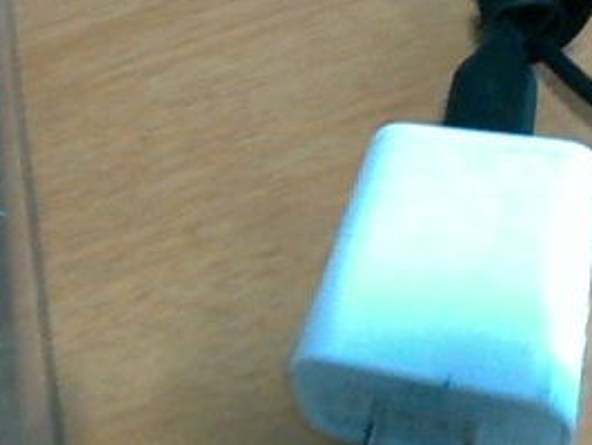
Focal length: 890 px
Pixel (326, 141): less than 8.5 centimetres from camera? (Y/N)
N
How far does the charger at (457, 299) lie from the point of view of this shot? Round it.
About 13 centimetres.
Please report the distance between the lens and pixel (423, 310). Round it.
Estimated at 13 centimetres.
pixel (377, 234) vs pixel (216, 236), which is further away
Pixel (216, 236) is the farther one.
Pixel (535, 248) is it farther from camera than pixel (136, 119)? (Y/N)
N
